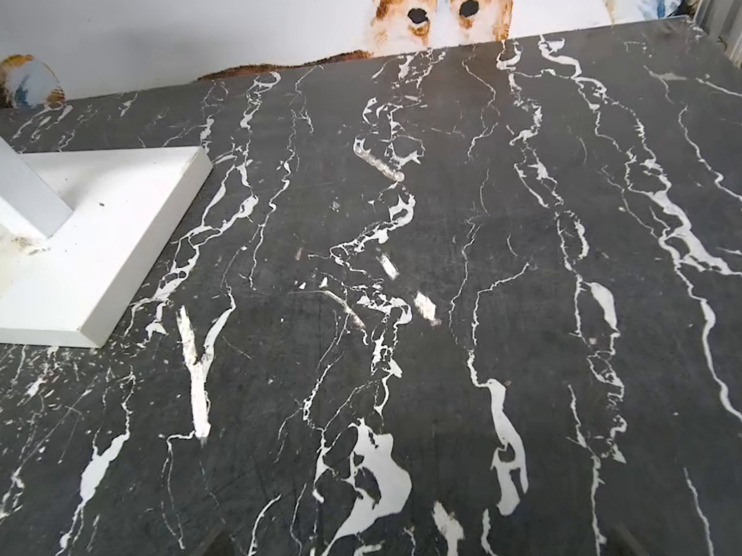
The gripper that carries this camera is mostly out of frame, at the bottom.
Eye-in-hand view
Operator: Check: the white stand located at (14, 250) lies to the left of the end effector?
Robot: yes
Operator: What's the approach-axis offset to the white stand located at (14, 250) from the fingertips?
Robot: about 171 millimeters
